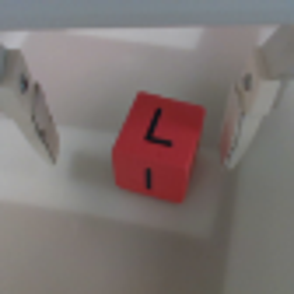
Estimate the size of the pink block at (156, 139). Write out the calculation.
Actual size ≈ 4.6 cm
Edges: (143, 194), (167, 99)
Size in the image = √((167 − 143)² + (194 − 99)²) = 98 px
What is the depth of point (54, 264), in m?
0.168
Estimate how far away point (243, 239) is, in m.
0.171
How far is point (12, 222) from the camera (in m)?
0.178
